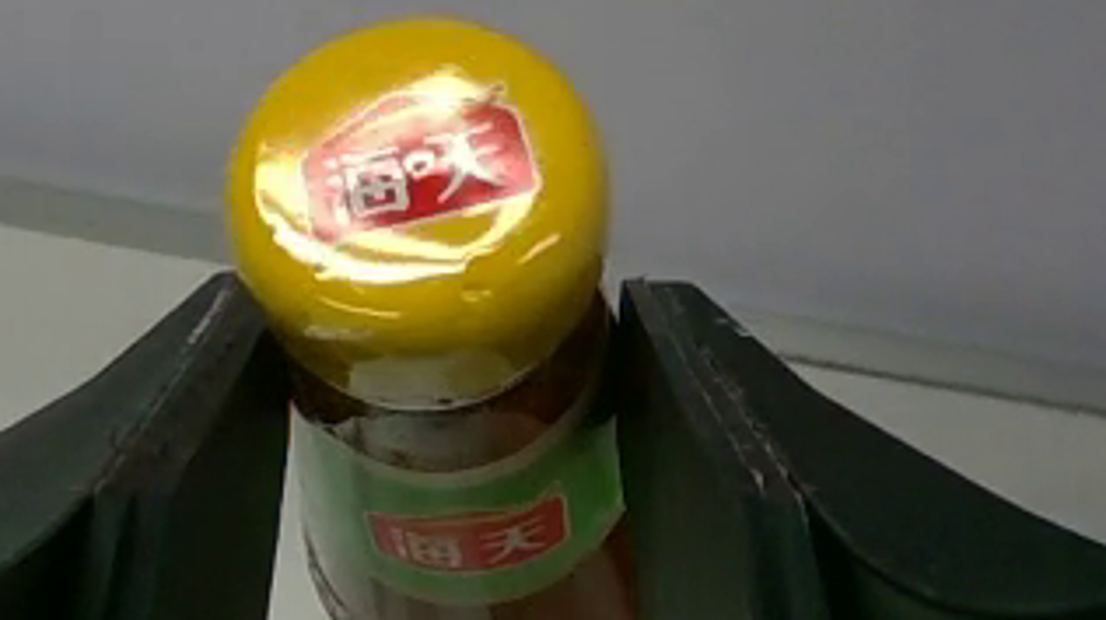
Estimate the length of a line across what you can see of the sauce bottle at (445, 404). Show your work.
True size ≈ 2.3 cm
Edge pixels: (296, 415), (603, 393)
Size in the image = √((603 − 296)² + (415 − 393)²) = 308 px
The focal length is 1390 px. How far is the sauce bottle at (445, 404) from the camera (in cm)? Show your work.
Depth = focal length × true size / size in the image = 1390 × 2.3 / 308 = 10.4 cm
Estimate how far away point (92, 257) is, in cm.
66.0
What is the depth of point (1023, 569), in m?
0.032
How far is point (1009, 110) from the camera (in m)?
0.558
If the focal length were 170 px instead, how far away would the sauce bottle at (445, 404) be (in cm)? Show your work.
Depth = focal length × true size / size in the image = 170 × 2.3 / 308 = 1.3 cm
